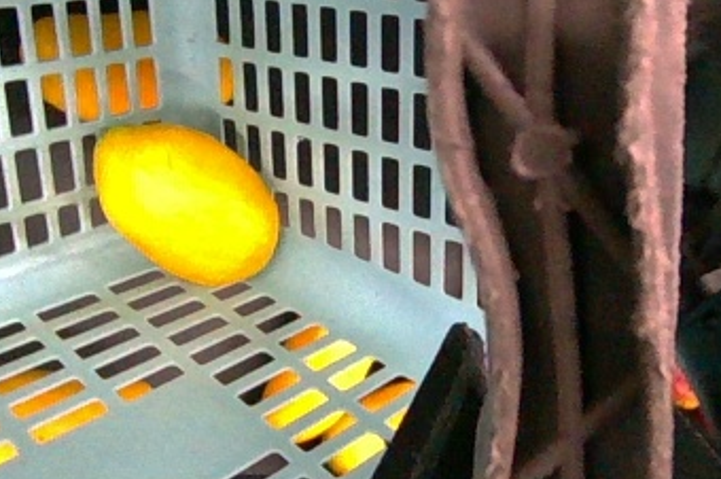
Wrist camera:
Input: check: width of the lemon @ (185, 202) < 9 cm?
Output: yes
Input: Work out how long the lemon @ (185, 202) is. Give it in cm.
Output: 7.9 cm
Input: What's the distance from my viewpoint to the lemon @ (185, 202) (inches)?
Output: 12.4 in
